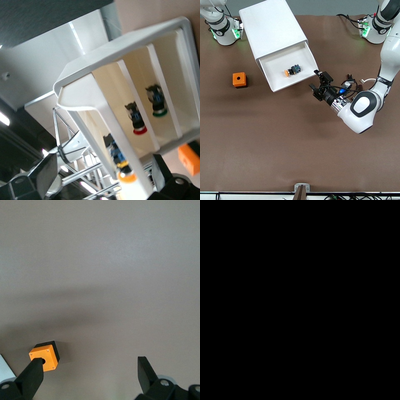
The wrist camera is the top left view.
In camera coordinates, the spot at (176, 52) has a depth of 13.6 in.
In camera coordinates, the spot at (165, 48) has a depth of 13.3 in.
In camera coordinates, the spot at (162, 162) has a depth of 4.9 in.
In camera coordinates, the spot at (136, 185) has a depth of 9.6 in.
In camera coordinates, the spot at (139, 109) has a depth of 13.7 in.
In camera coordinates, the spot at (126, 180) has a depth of 9.7 in.
